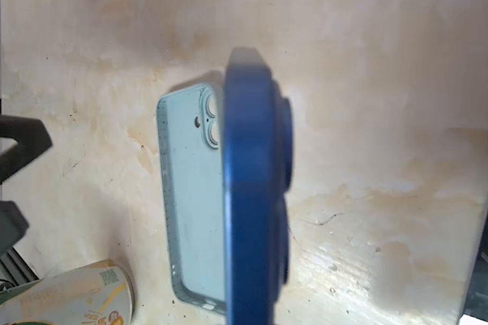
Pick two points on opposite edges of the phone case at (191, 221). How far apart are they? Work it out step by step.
True size ≈ 15.7 cm
Endpoints: (188, 87), (193, 304)
Size in the image = √((193 − 188)² + (304 − 87)²) = 217 px
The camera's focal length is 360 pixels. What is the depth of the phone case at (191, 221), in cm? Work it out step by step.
Depth = focal length × true size / size in the image = 360 × 15.7 / 217 = 26.0 cm
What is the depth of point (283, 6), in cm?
20.9
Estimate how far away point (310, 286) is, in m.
0.204
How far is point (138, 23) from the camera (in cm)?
31.4
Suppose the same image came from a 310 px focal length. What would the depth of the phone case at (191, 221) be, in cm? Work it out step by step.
Depth = focal length × true size / size in the image = 310 × 15.7 / 217 = 22.4 cm
